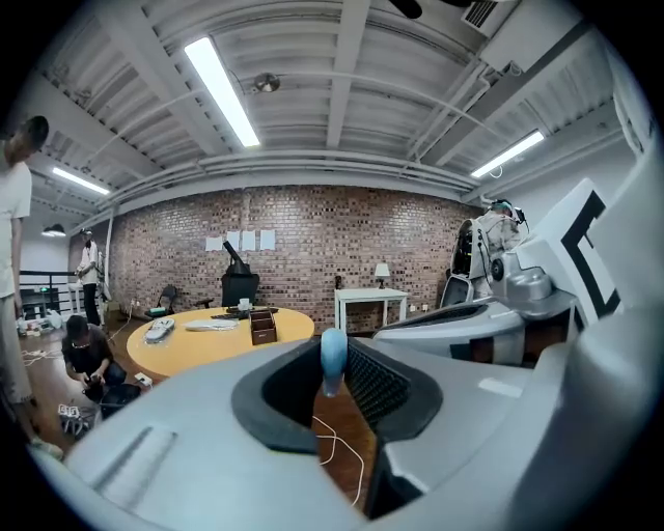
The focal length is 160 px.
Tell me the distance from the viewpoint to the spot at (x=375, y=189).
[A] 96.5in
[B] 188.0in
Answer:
A
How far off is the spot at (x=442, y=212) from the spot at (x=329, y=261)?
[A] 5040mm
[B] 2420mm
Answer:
B
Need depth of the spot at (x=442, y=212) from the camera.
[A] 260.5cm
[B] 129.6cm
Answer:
A
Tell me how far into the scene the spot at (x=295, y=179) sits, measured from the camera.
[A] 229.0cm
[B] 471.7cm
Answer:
A
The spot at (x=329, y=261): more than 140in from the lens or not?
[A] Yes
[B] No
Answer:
B
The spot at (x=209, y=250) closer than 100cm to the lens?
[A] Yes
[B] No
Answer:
B
